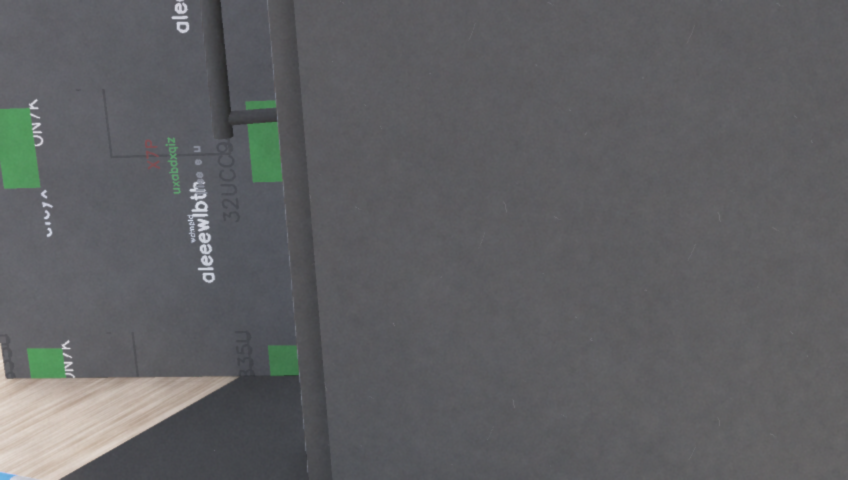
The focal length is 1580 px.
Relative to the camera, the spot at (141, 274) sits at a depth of 1.04 m.
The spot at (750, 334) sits 0.68 m from the camera.
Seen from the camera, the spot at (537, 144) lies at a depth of 0.69 m.
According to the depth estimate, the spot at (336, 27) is 0.70 m from the camera.
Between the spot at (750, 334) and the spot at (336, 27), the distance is 0.23 m.
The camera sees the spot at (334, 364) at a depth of 0.76 m.
